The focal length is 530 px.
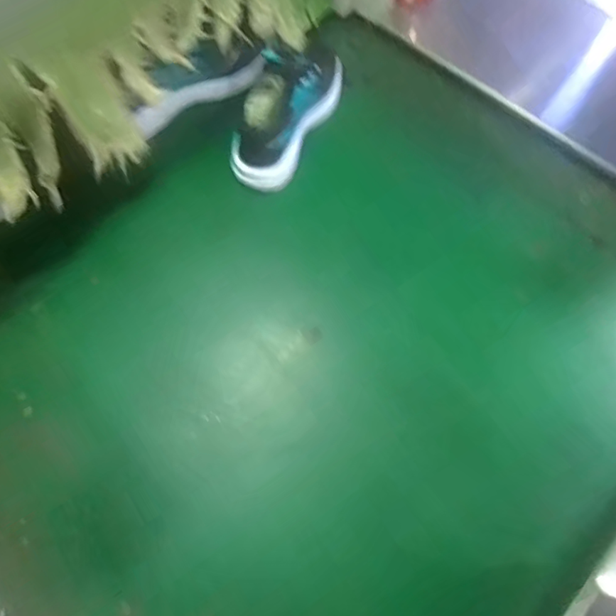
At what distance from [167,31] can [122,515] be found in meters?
0.504

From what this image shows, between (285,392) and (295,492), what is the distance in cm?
10.2

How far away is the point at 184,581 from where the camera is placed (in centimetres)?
51.8

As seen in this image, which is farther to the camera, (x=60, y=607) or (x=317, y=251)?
(x=317, y=251)

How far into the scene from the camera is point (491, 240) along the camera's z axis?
0.624 m

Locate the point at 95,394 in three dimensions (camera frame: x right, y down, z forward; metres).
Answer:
(-0.231, 0.094, 0.579)

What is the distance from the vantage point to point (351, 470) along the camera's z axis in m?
0.555

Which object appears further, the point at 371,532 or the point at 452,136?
the point at 452,136

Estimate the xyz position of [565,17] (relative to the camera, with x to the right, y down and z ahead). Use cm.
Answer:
(35.7, -40.2, 73.6)

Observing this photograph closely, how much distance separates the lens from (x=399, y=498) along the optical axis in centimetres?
54.3

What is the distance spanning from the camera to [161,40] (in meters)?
0.554

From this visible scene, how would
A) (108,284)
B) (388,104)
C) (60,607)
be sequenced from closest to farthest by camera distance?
1. (60,607)
2. (108,284)
3. (388,104)

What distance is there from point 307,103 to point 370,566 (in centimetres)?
51.4

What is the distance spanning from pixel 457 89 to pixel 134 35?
16.38 inches

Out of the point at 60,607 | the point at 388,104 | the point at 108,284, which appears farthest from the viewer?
the point at 388,104

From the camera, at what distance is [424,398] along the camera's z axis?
0.582m

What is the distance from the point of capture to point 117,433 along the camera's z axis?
567 millimetres

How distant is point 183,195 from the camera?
0.660 meters

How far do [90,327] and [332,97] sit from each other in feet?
1.372

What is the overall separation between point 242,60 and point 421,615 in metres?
0.686

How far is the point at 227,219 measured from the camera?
2.144ft

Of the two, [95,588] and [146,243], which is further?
[146,243]

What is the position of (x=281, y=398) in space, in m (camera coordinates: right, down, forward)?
(-0.029, 0.098, 0.577)
